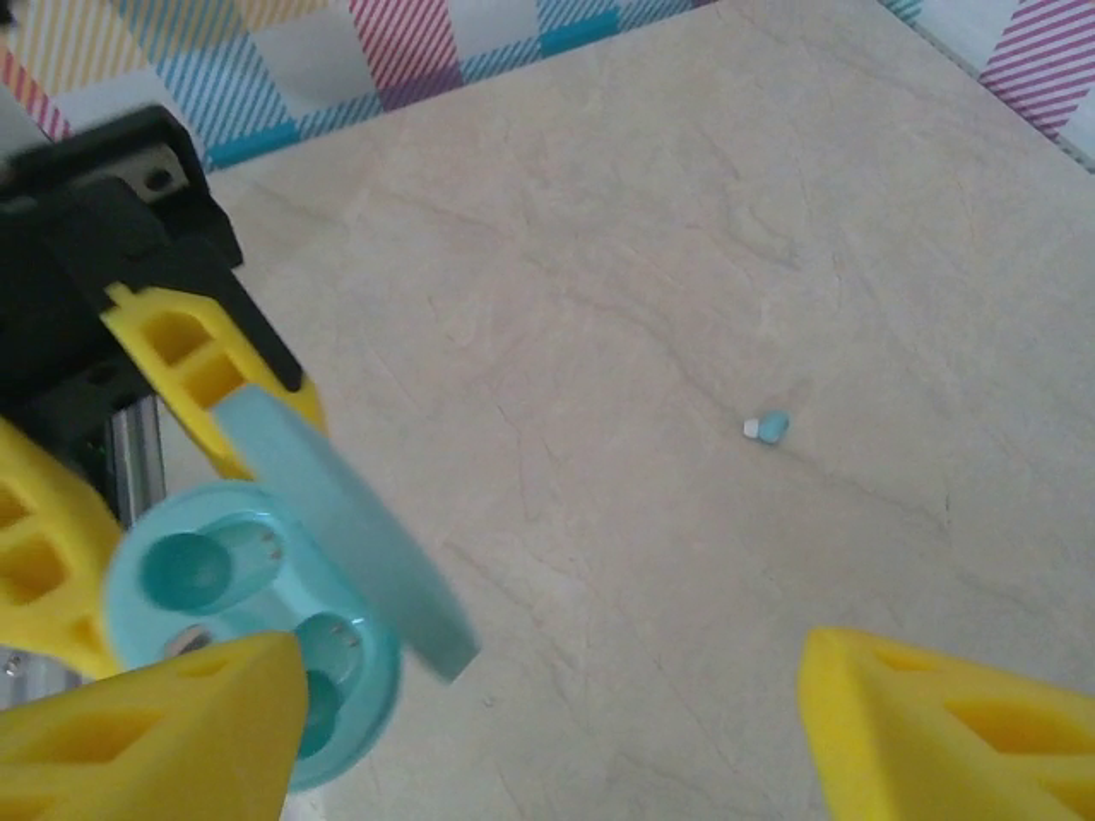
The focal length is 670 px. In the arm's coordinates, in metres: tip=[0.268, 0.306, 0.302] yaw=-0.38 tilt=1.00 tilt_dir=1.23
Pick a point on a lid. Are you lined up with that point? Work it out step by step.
Lid: pixel (360, 534)
Going straight down, the gripper lands at: (586, 772)
Offset right in the picture ≈ -0.026 m
Offset up in the picture ≈ 0.017 m
Picture right, in the arm's axes = (cos(yaw), sin(yaw)) = (cos(-0.38), sin(-0.38)) = (0.929, -0.371)
Picture up, in the arm's axes = (-sin(yaw), cos(yaw)) = (0.371, 0.929)
Move = offset right × picture right + offset up × picture up = -0.026 × (0.929, -0.371) + 0.017 × (0.371, 0.929) = (-0.018, 0.025) m
Target = tip + move = (0.268, 0.306) + (-0.018, 0.025) = (0.250, 0.331) m
Distance to move = √((-0.018)² + 0.025²) = 0.031 m
Lined up (within 0.02 m)? 0.031 ≥ 0.02, so no
